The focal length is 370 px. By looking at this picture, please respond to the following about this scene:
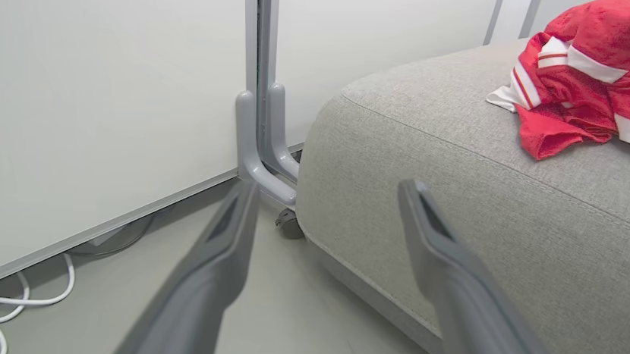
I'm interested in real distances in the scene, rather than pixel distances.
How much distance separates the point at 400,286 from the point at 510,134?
219 millimetres

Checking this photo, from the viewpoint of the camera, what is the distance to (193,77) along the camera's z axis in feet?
2.019

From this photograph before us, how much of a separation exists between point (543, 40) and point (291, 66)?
48.9 centimetres

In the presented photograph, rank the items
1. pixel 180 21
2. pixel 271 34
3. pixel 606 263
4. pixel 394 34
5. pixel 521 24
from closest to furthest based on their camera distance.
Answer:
1. pixel 606 263
2. pixel 180 21
3. pixel 271 34
4. pixel 394 34
5. pixel 521 24

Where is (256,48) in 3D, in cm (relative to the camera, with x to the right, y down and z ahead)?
(-10.7, -23.6, 67.9)

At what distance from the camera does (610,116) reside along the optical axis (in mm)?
330

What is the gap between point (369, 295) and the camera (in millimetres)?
525

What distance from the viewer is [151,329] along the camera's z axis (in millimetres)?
66

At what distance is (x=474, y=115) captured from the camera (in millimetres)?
392

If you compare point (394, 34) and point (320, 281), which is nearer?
point (320, 281)

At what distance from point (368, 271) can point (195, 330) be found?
17.24 inches

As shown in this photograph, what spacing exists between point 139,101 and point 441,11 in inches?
35.78

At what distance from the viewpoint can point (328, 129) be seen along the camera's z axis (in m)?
0.485

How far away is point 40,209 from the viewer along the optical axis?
0.535m

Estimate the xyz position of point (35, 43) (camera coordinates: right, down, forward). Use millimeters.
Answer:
(-331, -159, 444)

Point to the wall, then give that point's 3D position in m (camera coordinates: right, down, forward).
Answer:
(43, 91), at (-0.339, -0.108, 0.473)

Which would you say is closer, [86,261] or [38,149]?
[38,149]

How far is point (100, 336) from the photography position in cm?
54.1
